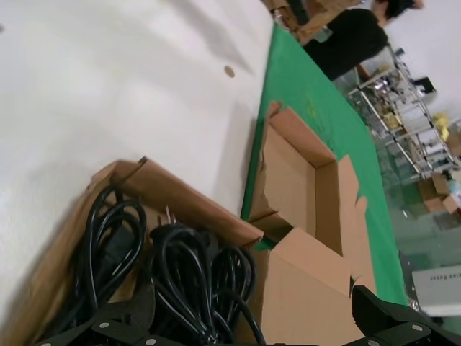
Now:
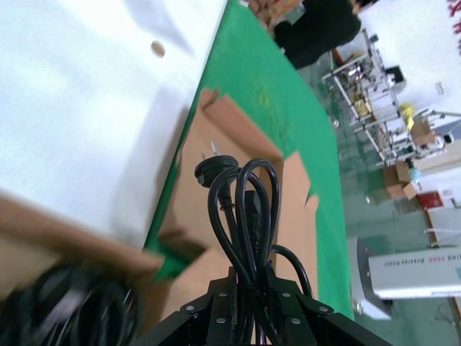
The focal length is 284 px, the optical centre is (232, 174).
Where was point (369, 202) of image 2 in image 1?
[407, 216]
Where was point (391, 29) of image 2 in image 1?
[416, 41]
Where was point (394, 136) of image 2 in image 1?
[428, 148]
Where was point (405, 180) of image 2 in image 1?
[444, 193]
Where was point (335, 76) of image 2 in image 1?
[361, 90]
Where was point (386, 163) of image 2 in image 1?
[421, 175]
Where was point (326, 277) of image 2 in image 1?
[381, 272]
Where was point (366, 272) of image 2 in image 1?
[411, 286]
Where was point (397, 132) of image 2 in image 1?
[430, 143]
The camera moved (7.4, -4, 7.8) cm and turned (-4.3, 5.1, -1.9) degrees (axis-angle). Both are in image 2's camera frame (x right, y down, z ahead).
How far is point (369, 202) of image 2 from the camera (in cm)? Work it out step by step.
Same point in image 1: (407, 216)
Lens distortion: small
Without the rotation = (407, 216) rotated by (4.3, -5.1, 1.9) degrees = (372, 198)
Shift in y = 198 - 202 = -4 px, too small to triangulate
Depth ~ 393.7 cm
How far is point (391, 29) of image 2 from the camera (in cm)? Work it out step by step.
Same point in image 1: (416, 41)
Lens distortion: small
Without the rotation = (416, 41) rotated by (4.3, -5.1, 1.9) degrees = (392, 28)
Shift in x = 392 - 391 = 1 px, too small to triangulate
Depth ~ 435.5 cm
